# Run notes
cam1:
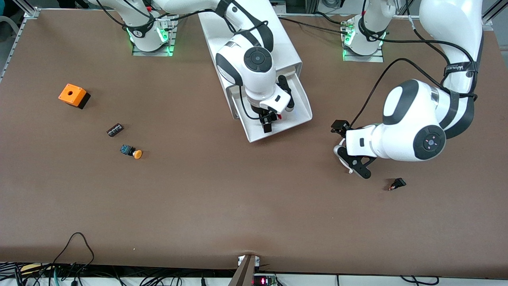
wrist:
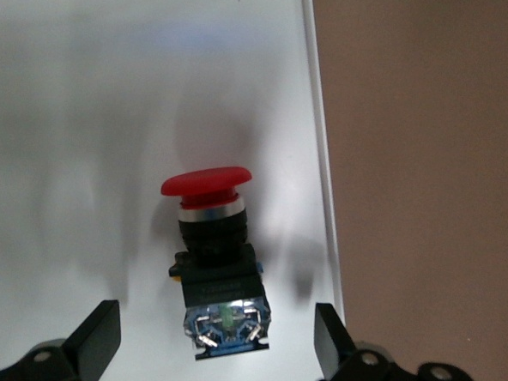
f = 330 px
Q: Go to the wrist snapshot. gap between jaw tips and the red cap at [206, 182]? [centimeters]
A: 6.7 centimetres
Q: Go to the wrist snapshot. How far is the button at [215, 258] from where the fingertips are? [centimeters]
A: 3.7 centimetres
